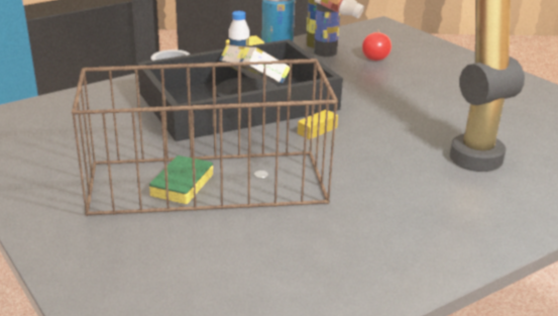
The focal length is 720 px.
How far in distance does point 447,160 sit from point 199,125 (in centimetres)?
49.0

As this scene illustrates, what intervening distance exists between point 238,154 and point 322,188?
19.2cm

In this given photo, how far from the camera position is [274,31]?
1858 mm

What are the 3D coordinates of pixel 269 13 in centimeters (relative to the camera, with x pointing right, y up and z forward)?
(-2.4, 36.3, 184.0)

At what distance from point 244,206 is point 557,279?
5.836ft

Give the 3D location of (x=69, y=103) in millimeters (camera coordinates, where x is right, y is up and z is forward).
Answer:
(-470, 123, 1597)

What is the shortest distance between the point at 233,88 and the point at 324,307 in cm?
76.2

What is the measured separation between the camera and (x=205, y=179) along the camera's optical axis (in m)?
1.307

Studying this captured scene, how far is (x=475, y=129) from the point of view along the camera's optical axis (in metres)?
1.362

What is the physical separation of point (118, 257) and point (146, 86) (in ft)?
1.852

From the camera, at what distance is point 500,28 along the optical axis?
1.284 metres

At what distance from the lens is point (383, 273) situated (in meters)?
1.100

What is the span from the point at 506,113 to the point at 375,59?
370mm

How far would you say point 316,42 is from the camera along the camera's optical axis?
1871 mm

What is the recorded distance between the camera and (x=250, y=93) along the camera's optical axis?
1.483 m

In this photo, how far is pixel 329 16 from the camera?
5.976 feet

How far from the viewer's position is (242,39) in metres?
1.736

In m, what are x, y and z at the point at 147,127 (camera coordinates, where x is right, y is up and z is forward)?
(-0.275, 0.064, 1.502)
